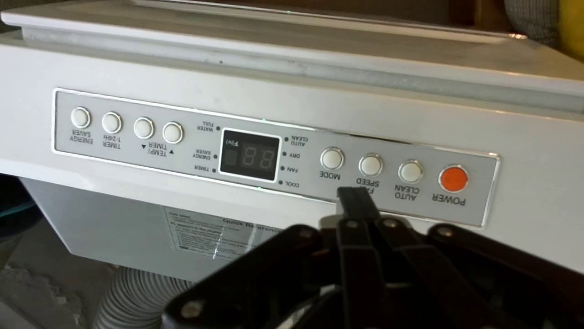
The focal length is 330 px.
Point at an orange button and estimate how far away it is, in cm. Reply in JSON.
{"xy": [453, 176], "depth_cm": 21.4}
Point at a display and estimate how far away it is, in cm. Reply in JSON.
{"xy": [248, 160], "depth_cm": 23.4}
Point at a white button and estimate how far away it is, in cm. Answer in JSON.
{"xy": [80, 114], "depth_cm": 24.9}
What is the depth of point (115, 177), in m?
0.254
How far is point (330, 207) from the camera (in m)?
0.230
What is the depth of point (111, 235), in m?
0.324
